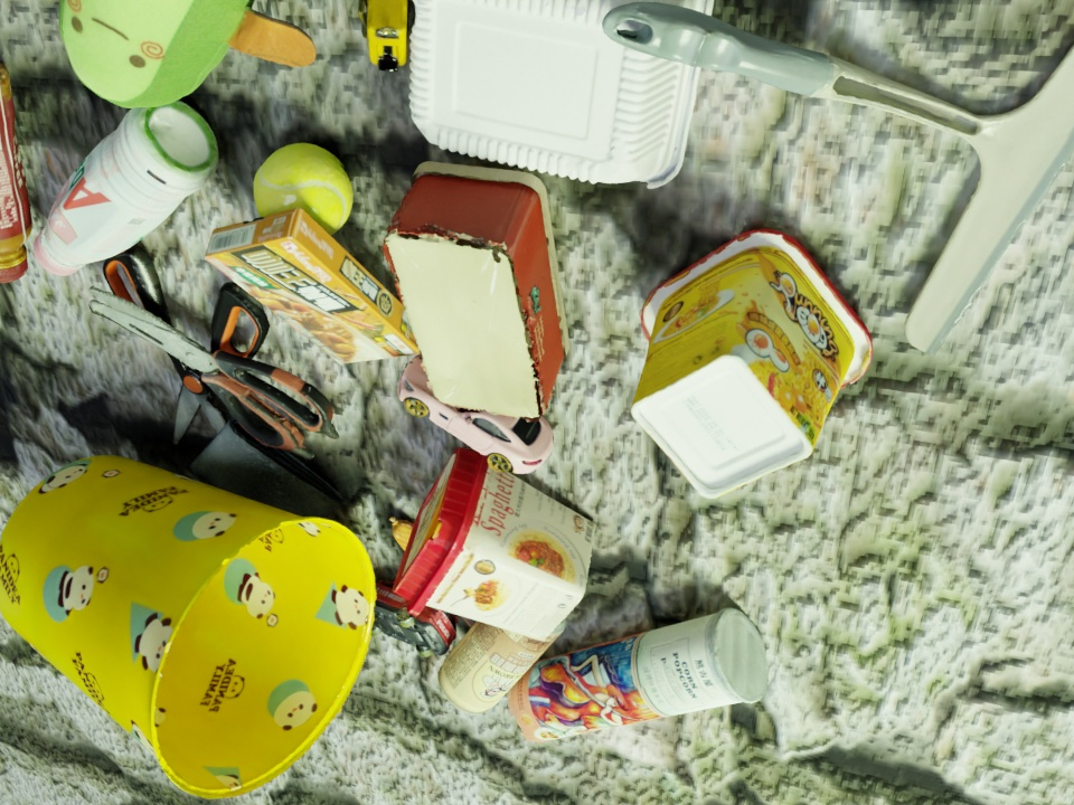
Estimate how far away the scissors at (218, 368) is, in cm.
82.6
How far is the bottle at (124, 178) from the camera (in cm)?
75.5
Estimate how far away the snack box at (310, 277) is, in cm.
70.7
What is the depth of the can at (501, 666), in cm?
85.8
